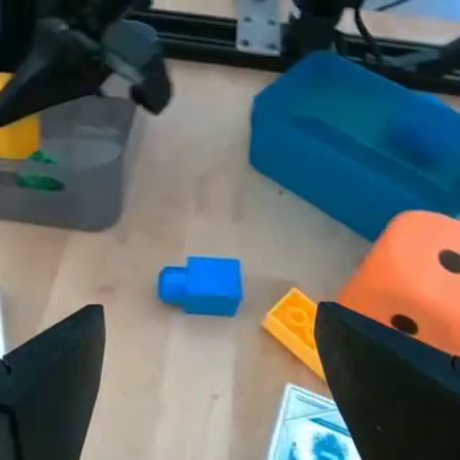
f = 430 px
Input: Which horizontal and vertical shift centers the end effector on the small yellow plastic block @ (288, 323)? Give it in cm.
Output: right by 7.4 centimetres; down by 9.9 centimetres
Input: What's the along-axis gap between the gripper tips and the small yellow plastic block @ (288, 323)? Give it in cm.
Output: 16.4 centimetres
